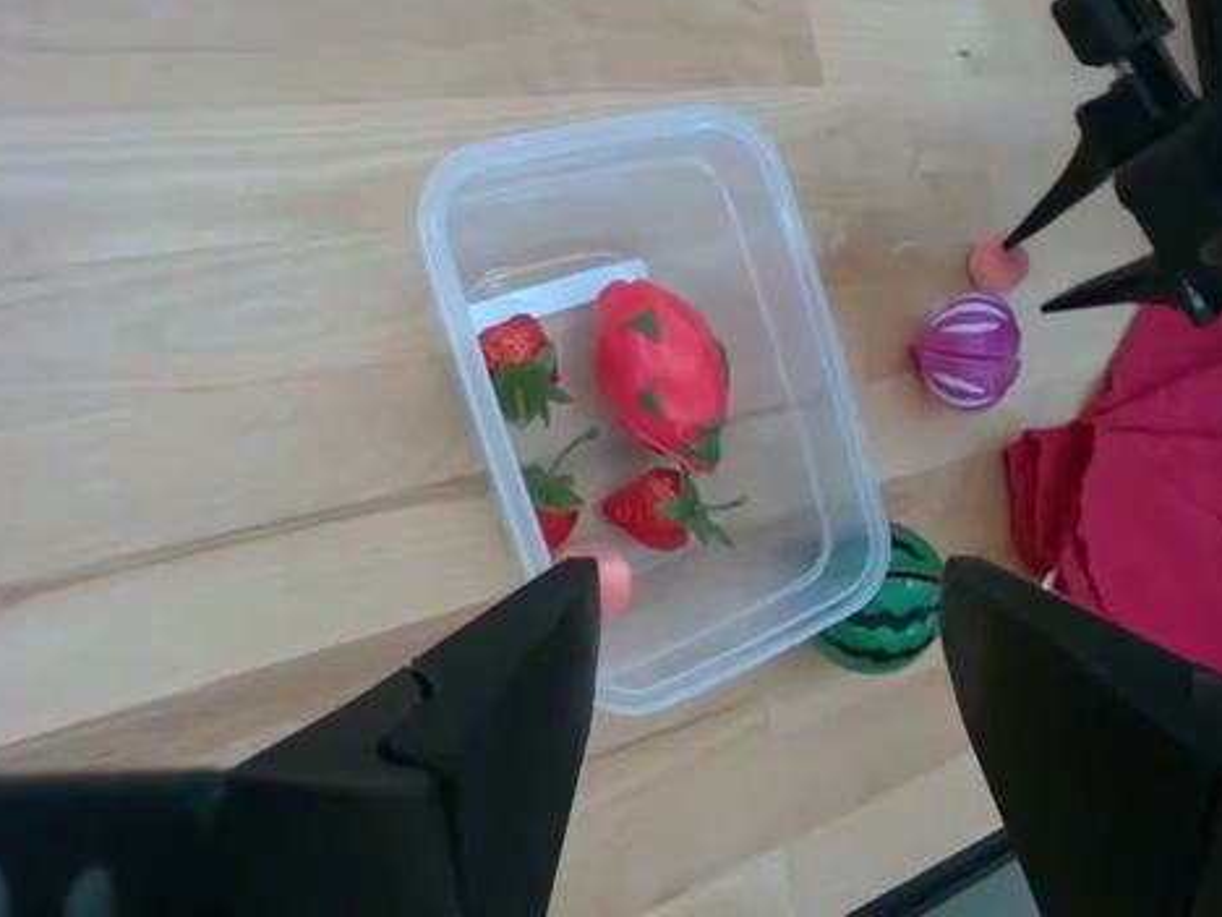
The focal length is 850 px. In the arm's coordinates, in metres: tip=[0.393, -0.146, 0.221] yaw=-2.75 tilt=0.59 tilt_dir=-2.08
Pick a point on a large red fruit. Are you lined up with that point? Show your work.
Large red fruit: pixel (659, 369)
Going straight down, the gripper lands at: (503, 526)
Error right in the picture ~ 0.064 m
Error up in the picture ~ 0.050 m
Picture right, in the arm's axes = (cos(yaw), sin(yaw)) = (cos(-2.75), sin(-2.75)) = (-0.924, -0.382)
Picture up, in the arm's axes = (-sin(yaw), cos(yaw)) = (0.382, -0.924)
Move = error right * picture right + error up * picture up = 0.064 * (-0.924, -0.382) + 0.050 * (0.382, -0.924) = (-0.040, -0.071) m
Target = tip + move = (0.393, -0.146) + (-0.040, -0.071) = (0.353, -0.217) m
Distance to move = sqrt((-0.040)**2 + (-0.071)**2) = 0.081 m
Lined up (within 0.02 m)? 0.081 >= 0.02, so no
